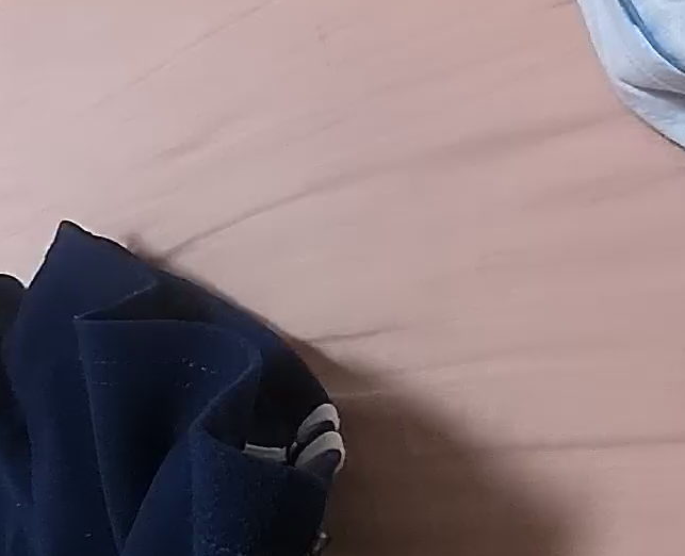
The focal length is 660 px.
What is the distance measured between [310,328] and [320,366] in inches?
0.51

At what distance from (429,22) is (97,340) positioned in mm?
149

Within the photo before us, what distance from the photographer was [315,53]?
23.8 centimetres

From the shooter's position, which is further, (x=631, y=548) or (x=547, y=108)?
(x=547, y=108)

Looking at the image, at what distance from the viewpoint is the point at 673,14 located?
0.116 metres

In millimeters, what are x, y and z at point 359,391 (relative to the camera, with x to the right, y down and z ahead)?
(5, 32, 190)

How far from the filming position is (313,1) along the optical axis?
0.246 metres

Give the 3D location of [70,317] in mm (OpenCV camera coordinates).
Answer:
(-101, 13, 235)

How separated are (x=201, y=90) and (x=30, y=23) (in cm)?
25.2

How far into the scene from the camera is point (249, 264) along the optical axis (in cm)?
23.0

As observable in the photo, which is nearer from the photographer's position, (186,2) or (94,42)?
(186,2)

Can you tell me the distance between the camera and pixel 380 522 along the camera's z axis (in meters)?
0.174

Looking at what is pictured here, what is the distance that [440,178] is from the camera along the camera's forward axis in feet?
0.632

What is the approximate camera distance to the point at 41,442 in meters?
0.217

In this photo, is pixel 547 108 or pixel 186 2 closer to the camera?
pixel 547 108

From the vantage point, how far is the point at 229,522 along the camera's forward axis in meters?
0.095

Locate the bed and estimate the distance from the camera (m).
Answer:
(381, 56), 0.218 m

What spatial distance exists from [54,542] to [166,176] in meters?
0.155
